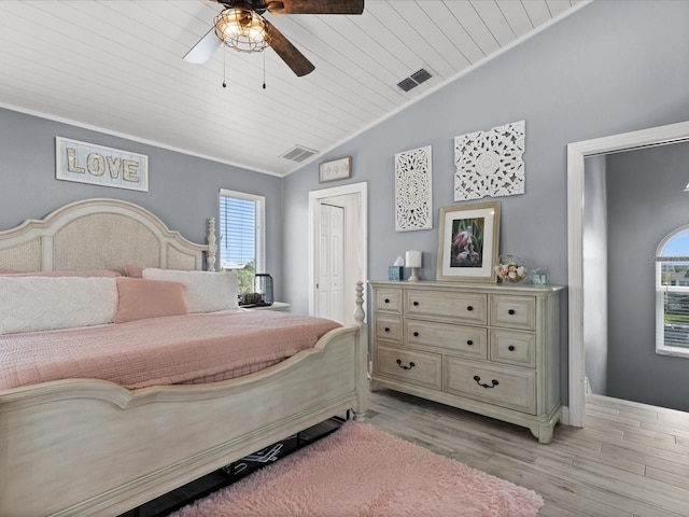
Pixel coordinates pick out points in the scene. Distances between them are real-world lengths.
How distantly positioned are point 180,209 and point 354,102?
208cm

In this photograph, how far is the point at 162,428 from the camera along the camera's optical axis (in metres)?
1.63

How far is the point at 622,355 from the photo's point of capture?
4.03m

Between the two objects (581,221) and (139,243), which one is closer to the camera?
(581,221)

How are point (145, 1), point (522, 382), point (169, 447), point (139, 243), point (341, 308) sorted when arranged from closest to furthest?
1. point (169, 447)
2. point (145, 1)
3. point (522, 382)
4. point (139, 243)
5. point (341, 308)

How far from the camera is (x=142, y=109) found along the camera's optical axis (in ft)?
10.3

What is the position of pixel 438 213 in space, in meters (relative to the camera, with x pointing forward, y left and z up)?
(3.46, -0.87, 0.41)

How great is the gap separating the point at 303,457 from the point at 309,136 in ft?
10.2

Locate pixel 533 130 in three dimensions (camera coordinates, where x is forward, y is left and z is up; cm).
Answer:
(293, -148, 100)

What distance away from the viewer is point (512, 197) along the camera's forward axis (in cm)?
303

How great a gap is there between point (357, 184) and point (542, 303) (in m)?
2.27

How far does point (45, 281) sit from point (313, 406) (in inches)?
74.7

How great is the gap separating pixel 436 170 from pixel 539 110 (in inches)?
36.8

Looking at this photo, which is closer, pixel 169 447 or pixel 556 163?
pixel 169 447

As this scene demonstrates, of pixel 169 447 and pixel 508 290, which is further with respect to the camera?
pixel 508 290

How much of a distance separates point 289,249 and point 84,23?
3038 millimetres

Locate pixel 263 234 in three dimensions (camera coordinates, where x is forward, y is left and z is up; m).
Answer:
(4.73, 1.03, 0.31)

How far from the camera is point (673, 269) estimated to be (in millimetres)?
3637

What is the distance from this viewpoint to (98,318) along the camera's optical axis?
97.3 inches

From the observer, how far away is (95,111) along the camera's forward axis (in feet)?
10.1

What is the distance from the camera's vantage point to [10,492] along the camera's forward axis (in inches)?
48.9

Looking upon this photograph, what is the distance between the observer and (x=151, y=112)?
320 cm

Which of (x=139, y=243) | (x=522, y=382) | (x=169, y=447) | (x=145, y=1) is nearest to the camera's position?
(x=169, y=447)
